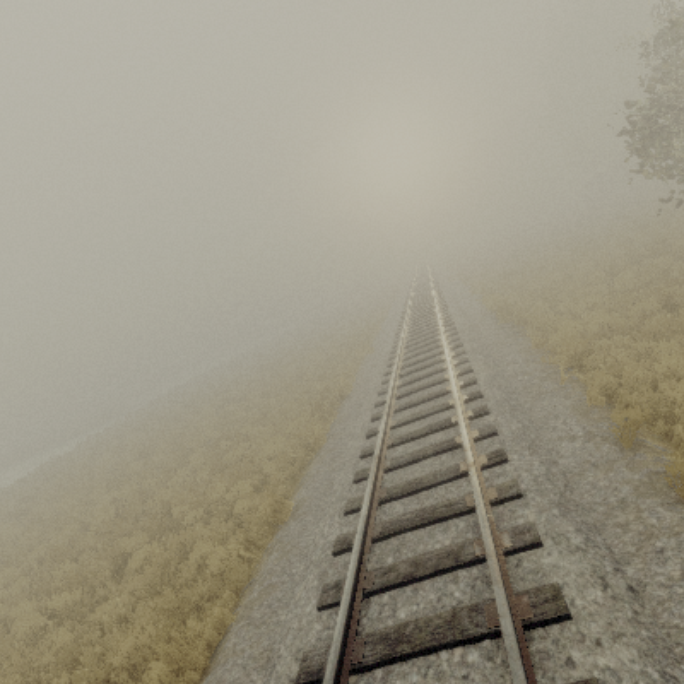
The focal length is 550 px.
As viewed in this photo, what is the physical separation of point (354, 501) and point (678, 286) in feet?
33.5

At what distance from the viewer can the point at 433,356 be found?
16443 mm

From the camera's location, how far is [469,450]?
819 cm

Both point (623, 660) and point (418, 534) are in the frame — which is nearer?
point (623, 660)

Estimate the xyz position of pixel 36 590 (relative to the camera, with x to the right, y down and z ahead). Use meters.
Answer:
(-6.90, 5.55, 12.40)

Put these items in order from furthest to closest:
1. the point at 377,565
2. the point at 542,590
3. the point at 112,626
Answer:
the point at 112,626
the point at 377,565
the point at 542,590

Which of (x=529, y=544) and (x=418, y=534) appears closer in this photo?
(x=529, y=544)

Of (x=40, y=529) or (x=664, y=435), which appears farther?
(x=40, y=529)

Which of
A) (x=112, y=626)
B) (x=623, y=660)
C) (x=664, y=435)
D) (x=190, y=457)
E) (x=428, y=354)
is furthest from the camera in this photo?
(x=190, y=457)

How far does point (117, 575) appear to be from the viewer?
11854mm

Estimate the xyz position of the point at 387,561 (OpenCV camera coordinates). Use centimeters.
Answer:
(50, 254, 669)

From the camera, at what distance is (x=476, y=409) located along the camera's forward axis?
10.3 metres

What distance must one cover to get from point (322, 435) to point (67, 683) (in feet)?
24.1

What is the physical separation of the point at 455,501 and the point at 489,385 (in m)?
4.76

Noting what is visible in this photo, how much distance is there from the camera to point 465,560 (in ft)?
19.7

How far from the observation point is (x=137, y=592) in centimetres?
954

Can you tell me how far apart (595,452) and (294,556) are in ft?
14.3

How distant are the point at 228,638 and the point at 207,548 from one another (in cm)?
319
